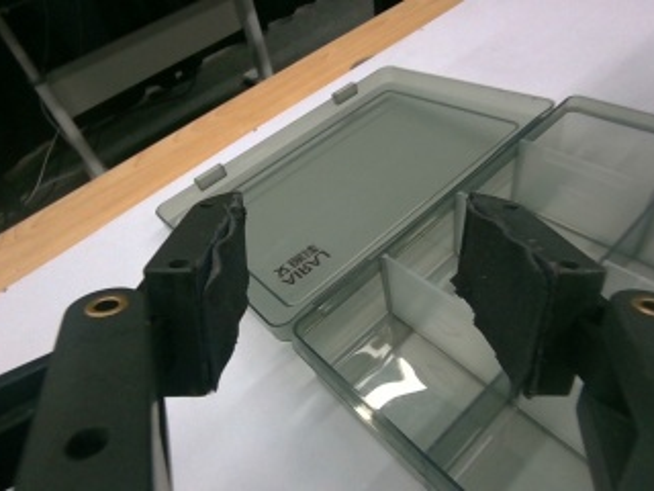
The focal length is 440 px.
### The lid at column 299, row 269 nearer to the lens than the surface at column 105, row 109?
yep

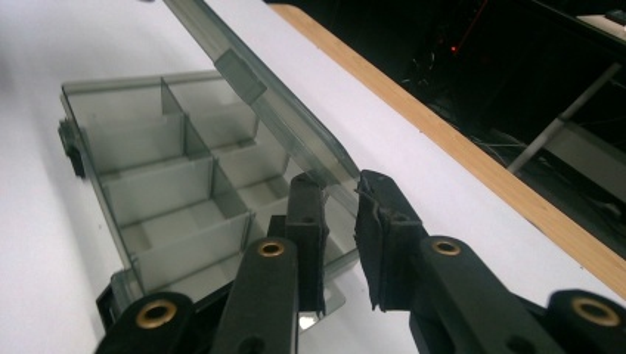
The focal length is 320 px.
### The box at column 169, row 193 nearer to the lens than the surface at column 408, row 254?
nope

